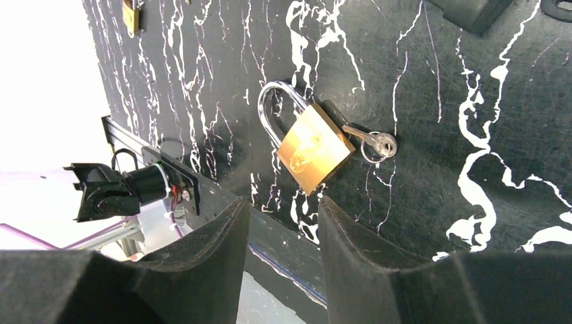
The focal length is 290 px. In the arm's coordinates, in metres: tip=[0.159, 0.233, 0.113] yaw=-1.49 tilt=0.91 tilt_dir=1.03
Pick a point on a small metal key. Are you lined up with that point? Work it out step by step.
Small metal key: at (378, 140)
Going straight down, the gripper lands at: (374, 150)
Error right in the picture ≈ 0.004 m
Error up in the picture ≈ 0.011 m
Picture right, in the arm's axes = (cos(yaw), sin(yaw)) = (cos(-1.49), sin(-1.49)) = (0.081, -0.997)
Picture up, in the arm's axes = (-sin(yaw), cos(yaw)) = (0.997, 0.081)
Move = error right × picture right + error up × picture up = 0.004 × (0.081, -0.997) + 0.011 × (0.997, 0.081) = (0.011, -0.003) m
New position = tip + move = (0.159, 0.233) + (0.011, -0.003) = (0.170, 0.230) m
Distance to move = √(0.011² + (-0.003)²) = 0.011 m
Lined up (within 0.02 m)? 0.011 < 0.02, so yes
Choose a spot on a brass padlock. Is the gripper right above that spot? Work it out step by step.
Brass padlock: at (314, 148)
Going straight down, the gripper lands at: (374, 150)
Error right in the picture ≈ -0.043 m
Error up in the picture ≈ -0.005 m
Picture right, in the arm's axes = (cos(yaw), sin(yaw)) = (cos(-1.49), sin(-1.49)) = (0.081, -0.997)
Picture up, in the arm's axes = (-sin(yaw), cos(yaw)) = (0.997, 0.081)
Move = error right × picture right + error up × picture up = -0.043 × (0.081, -0.997) + (-0.005) × (0.997, 0.081) = (-0.008, 0.042) m
New position = tip + move = (0.159, 0.233) + (-0.008, 0.042) = (0.151, 0.275) m
Distance to move = √((-0.008)² + 0.042²) = 0.043 m
Lined up (within 0.02 m)? 0.043 ≥ 0.02, so no
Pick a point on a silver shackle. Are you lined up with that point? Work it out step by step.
Silver shackle: at (278, 84)
Going straight down, the gripper lands at: (374, 150)
Error right in the picture ≈ -0.091 m
Error up in the picture ≈ 0.039 m
Picture right, in the arm's axes = (cos(yaw), sin(yaw)) = (cos(-1.49), sin(-1.49)) = (0.081, -0.997)
Picture up, in the arm's axes = (-sin(yaw), cos(yaw)) = (0.997, 0.081)
Move = error right × picture right + error up × picture up = -0.091 × (0.081, -0.997) + 0.039 × (0.997, 0.081) = (0.032, 0.094) m
New position = tip + move = (0.159, 0.233) + (0.032, 0.094) = (0.191, 0.327) m
Distance to move = √(0.032² + 0.094²) = 0.099 m
Lined up (within 0.02 m)? 0.099 ≥ 0.02, so no
